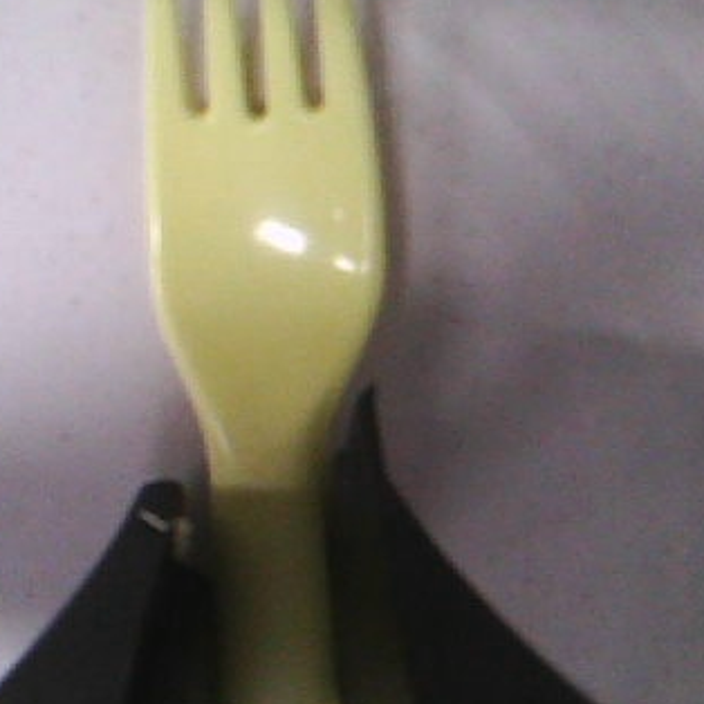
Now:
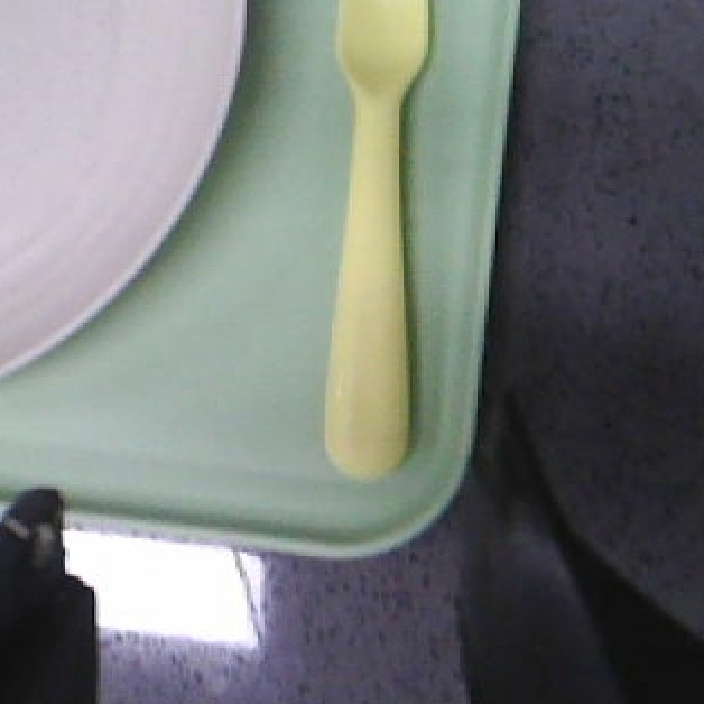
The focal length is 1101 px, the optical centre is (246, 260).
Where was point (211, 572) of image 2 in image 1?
out of view
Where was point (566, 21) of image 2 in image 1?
out of view
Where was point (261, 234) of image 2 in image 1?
out of view
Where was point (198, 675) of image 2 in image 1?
out of view
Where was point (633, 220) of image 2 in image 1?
out of view
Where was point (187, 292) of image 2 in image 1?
out of view
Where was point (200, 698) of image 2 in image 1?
out of view
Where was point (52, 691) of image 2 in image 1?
on the gripper
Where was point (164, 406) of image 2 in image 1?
out of view
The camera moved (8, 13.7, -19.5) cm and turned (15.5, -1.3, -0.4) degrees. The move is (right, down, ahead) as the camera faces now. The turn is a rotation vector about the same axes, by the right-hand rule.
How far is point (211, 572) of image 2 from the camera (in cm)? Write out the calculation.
Same point in image 1: out of view, so can't triangulate
Depth by eye: about 29.5 cm
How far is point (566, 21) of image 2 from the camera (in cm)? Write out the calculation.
Same point in image 1: out of view, so can't triangulate
Depth by eye: about 30.9 cm
